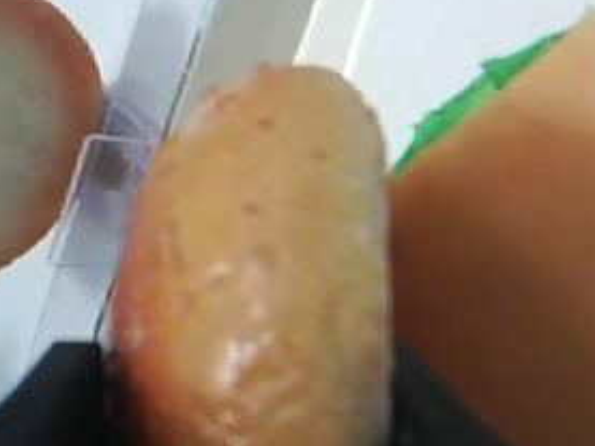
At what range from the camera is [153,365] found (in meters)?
0.098

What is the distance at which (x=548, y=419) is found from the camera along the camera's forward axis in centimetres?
14.3

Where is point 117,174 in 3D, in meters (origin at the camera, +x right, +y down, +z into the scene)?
(-0.051, -0.014, 0.293)

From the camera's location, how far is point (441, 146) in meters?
0.161

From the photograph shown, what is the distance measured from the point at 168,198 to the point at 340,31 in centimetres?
16.2

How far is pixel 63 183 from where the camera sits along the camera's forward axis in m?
0.321

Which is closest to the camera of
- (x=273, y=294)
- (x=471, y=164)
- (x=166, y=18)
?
(x=273, y=294)

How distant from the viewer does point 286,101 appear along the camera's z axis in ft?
0.359

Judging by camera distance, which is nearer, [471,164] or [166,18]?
[471,164]

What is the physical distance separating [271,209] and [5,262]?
0.792ft

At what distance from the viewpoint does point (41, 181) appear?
316mm

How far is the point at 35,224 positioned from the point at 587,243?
0.710 ft

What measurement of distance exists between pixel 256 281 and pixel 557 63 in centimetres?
7.2

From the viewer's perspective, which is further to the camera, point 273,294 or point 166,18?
point 166,18

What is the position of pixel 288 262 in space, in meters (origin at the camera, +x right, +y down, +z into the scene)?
(-0.001, 0.004, 0.095)

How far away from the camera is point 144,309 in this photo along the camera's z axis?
102 millimetres

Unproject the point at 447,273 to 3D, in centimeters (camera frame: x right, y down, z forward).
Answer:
(2.2, 0.7, 15.7)

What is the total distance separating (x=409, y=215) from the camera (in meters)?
0.164

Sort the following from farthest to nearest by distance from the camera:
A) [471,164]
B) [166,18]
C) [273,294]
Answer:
[166,18] > [471,164] > [273,294]

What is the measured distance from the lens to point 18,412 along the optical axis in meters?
0.097

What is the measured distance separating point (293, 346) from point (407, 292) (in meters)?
0.072

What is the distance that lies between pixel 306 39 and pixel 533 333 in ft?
0.461

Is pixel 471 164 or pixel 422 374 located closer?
pixel 422 374
